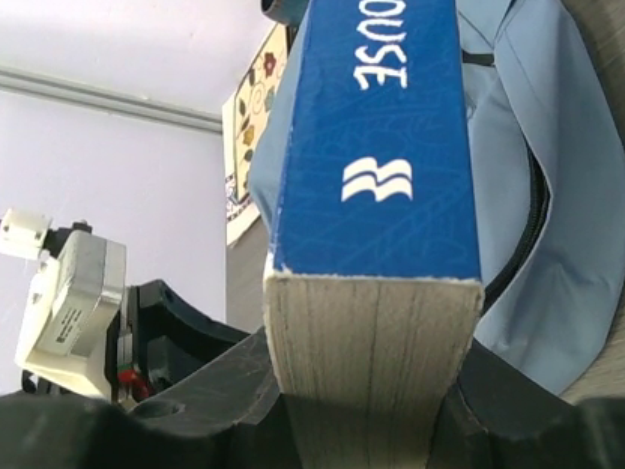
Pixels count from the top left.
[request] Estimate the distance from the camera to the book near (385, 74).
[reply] about 9.2 cm
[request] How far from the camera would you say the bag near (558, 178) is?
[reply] about 29.7 cm
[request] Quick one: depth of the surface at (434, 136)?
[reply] about 8.2 cm
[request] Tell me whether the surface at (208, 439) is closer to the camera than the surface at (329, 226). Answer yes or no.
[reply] yes
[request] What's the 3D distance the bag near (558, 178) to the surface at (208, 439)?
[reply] about 28.8 cm
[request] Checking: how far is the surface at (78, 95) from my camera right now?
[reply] about 106.1 cm
